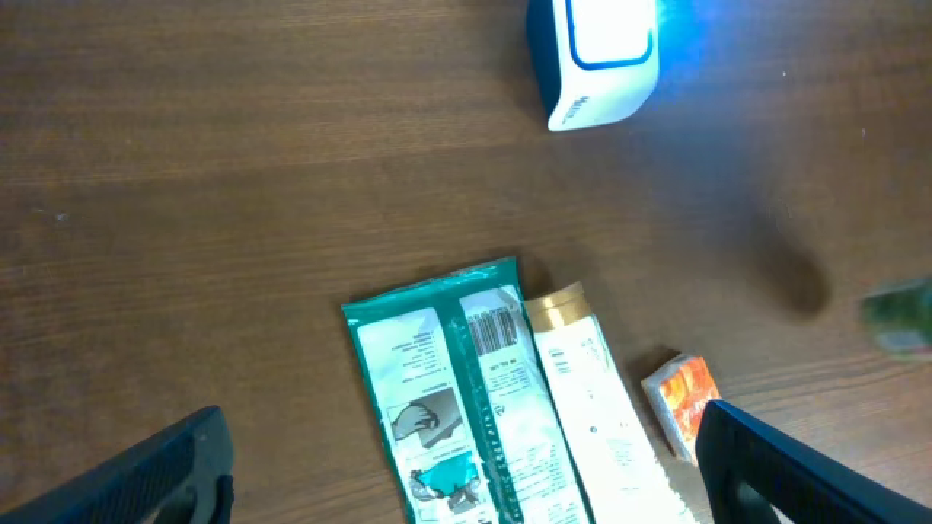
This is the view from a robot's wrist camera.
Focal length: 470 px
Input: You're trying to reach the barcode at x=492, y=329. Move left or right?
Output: right
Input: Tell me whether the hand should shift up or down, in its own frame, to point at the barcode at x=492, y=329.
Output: down
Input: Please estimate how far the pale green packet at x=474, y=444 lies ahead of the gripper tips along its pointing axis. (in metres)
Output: around 0.185 metres
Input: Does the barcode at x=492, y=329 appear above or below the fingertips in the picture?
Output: above
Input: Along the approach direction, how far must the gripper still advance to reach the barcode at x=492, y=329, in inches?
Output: around 9.5 inches
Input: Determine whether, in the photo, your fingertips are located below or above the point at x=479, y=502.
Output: above
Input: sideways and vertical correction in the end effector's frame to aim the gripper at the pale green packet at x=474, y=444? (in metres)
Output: right 0.004 metres and down 0.203 metres
